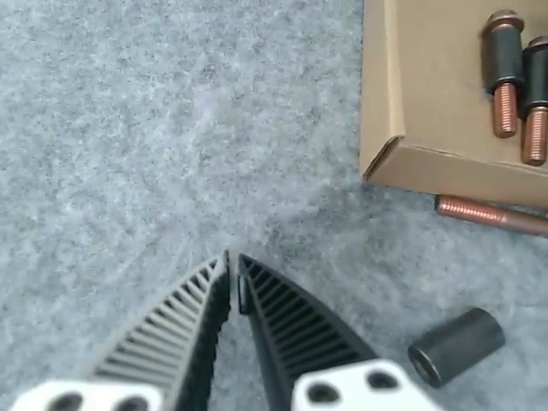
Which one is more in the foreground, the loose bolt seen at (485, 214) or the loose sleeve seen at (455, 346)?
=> The loose sleeve
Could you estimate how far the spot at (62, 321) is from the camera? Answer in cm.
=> About 14.9 centimetres
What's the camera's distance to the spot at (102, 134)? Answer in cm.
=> About 18.1 centimetres
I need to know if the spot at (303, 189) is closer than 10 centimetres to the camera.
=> No
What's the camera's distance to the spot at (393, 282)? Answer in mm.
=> About 162 millimetres
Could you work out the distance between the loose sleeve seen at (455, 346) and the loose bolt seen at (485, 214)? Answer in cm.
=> About 6.2 centimetres
